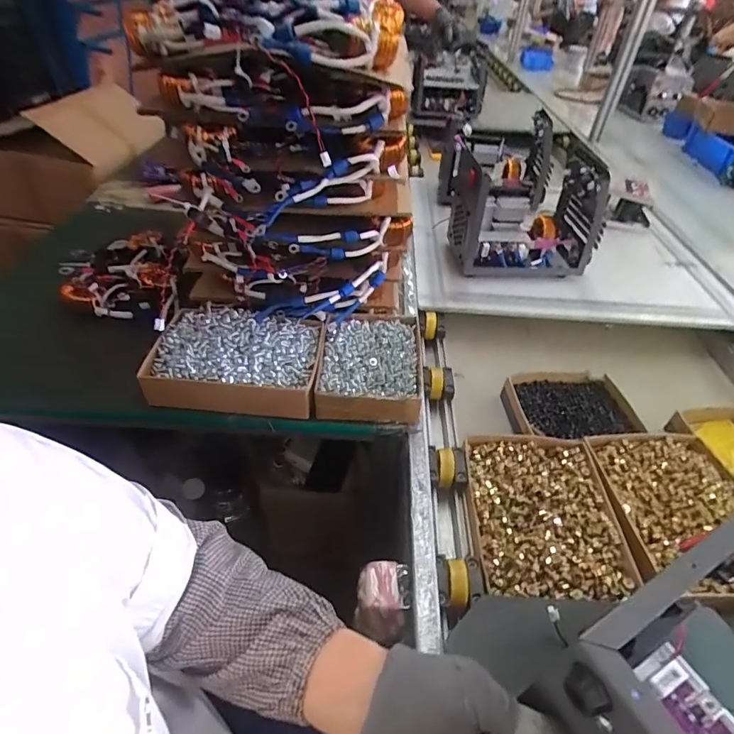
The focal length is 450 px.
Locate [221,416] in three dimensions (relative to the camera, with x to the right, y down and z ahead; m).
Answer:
(-0.185, 0.062, 0.573)

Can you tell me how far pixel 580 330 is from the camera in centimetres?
84.7

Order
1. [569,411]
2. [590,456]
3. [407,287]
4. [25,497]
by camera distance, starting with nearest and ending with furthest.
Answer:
1. [25,497]
2. [590,456]
3. [569,411]
4. [407,287]

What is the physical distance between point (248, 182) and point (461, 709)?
0.53m

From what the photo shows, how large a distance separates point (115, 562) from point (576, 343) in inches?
31.25

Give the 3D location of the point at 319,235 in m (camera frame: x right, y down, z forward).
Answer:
(-0.059, -0.166, 0.569)

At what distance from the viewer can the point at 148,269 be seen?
728 mm

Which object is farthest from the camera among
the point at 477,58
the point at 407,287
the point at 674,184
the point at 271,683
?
the point at 477,58

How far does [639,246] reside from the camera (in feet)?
3.17

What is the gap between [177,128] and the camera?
23.05 inches

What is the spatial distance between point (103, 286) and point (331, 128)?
16.87 inches

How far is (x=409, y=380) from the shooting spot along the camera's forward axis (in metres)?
0.58

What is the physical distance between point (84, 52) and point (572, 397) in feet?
6.58

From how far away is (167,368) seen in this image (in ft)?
1.85

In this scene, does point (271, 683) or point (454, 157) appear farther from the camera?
point (454, 157)

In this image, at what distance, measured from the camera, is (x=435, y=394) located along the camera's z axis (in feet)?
2.18

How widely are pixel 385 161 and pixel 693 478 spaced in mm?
549

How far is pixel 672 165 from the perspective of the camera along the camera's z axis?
154.2 centimetres

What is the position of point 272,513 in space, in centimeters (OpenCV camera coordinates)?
(-18.0, 28.1, 86.6)

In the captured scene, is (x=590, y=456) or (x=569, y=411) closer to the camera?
(x=590, y=456)

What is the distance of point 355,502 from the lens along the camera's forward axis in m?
0.83

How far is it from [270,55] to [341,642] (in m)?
0.56

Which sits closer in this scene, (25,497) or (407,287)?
(25,497)
